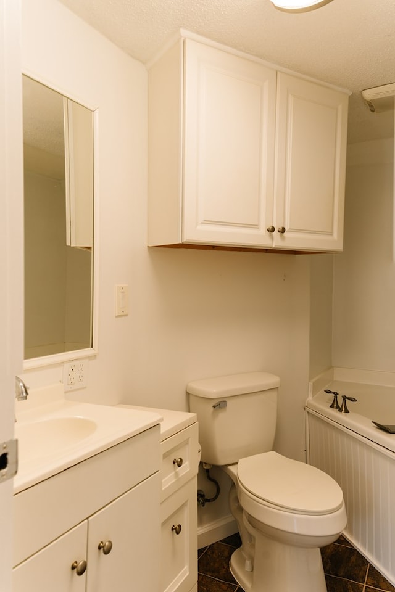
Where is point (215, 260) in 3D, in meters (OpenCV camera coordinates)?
(0.09, -0.18, 1.94)

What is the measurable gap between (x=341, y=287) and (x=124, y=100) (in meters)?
1.84

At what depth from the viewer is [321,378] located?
7.86 feet

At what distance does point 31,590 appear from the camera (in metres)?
0.76

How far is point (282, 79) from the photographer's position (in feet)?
5.44

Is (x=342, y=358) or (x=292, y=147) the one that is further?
(x=342, y=358)

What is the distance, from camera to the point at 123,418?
1116 millimetres

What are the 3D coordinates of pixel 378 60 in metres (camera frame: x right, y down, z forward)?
(0.76, -0.99, 1.61)

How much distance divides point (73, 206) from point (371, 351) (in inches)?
81.3

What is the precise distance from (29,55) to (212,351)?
140 cm

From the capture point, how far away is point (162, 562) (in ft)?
4.22

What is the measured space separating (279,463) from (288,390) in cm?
57

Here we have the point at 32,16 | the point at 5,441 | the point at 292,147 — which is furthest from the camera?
the point at 292,147

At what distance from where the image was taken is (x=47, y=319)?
1.29 m

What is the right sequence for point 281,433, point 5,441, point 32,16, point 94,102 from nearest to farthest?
point 5,441 < point 32,16 < point 94,102 < point 281,433

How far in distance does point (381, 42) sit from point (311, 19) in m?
0.33

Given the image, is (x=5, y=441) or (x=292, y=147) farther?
(x=292, y=147)

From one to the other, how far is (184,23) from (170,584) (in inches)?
78.3

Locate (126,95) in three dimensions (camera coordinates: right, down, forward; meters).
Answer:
(-0.29, -0.81, 1.55)

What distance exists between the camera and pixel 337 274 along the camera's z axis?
2652 mm

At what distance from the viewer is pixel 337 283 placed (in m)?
2.66

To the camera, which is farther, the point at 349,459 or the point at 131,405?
the point at 349,459

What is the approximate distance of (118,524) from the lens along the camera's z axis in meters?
0.99
